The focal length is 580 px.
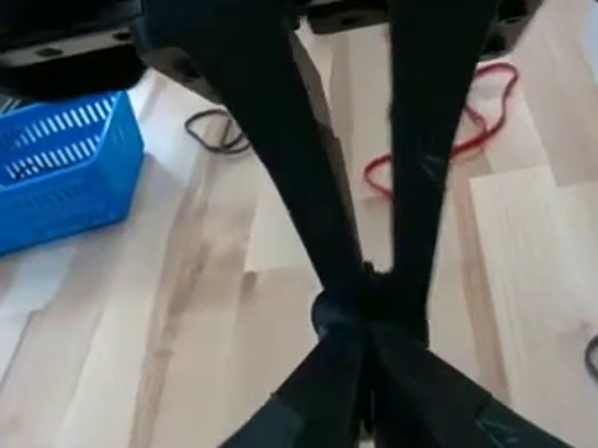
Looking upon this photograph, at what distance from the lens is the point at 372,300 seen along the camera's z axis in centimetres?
11.9

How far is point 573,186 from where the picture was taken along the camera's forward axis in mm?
296

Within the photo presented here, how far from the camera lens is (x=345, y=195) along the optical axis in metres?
0.121

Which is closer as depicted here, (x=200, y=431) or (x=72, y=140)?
(x=200, y=431)

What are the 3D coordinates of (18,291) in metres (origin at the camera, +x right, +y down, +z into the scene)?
(-0.187, 0.046, 0.387)

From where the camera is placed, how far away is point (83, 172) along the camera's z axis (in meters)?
0.368

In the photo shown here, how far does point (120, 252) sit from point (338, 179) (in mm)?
292

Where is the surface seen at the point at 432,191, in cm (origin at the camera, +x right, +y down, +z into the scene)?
(2.6, -0.6, 11.4)

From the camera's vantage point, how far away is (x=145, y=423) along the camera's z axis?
27.7 centimetres

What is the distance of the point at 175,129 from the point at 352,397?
0.427 metres

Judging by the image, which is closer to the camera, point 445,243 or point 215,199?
point 445,243

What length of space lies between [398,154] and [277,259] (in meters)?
0.220

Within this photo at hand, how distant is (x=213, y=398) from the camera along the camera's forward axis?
0.901ft

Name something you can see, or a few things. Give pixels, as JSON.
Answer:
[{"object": "bunched black band", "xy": [340, 316]}]

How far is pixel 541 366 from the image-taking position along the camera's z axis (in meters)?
0.233

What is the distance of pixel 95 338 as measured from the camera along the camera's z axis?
331 millimetres

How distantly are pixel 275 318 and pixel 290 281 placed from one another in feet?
0.081

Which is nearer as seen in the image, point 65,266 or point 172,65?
point 172,65
